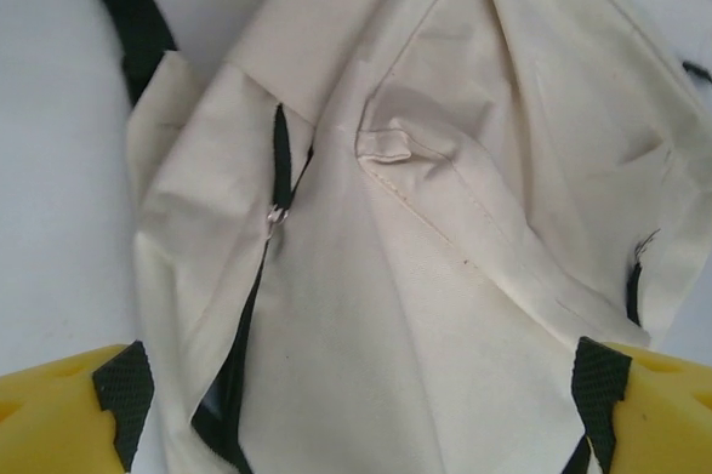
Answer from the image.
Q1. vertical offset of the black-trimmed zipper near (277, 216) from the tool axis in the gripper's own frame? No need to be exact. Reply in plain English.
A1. It's 1 inch down.

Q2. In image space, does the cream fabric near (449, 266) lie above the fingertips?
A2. Yes.

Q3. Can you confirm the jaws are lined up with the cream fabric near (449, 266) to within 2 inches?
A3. No.

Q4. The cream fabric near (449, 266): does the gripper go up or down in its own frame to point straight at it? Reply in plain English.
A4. Move down.

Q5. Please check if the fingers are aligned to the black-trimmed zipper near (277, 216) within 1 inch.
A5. No.

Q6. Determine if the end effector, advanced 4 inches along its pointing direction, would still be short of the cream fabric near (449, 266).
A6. Yes.

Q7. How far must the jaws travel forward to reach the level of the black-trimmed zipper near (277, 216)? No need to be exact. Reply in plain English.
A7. Something like 4 inches.

